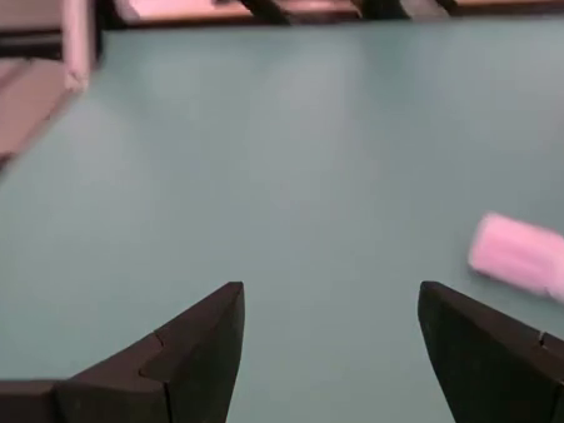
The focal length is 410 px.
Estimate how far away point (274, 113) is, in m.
0.38
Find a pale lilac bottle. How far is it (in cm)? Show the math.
Position in the image: (540, 262)
Edges: (531, 291), (552, 232)
Size in pixels = √((552 - 531)² + (291 - 232)²) = 63 px
Real size ≈ 3.4 cm
Depth = focal length · real size / size in pixels = 410 · 3.4 / 63 = 22.1 cm
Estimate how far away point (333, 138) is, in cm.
35.1
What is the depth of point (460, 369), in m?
0.08
